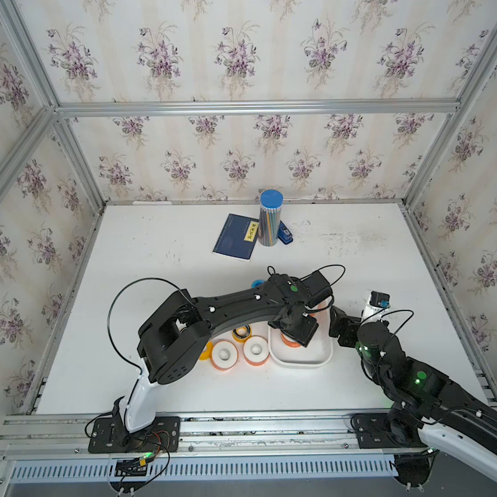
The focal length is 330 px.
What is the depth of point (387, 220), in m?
1.190
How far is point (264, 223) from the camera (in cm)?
102.5
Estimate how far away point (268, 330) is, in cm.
84.3
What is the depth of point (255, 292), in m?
0.587
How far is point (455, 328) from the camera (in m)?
0.940
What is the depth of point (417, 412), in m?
0.571
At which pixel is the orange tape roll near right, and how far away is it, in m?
(256, 347), 0.874 m
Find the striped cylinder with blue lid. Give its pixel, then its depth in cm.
(270, 219), 100.3 cm
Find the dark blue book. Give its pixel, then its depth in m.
(237, 239), 1.112 m
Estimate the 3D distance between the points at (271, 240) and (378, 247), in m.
0.371
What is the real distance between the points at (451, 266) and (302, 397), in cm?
66.3
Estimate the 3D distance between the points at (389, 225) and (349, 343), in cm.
59.6
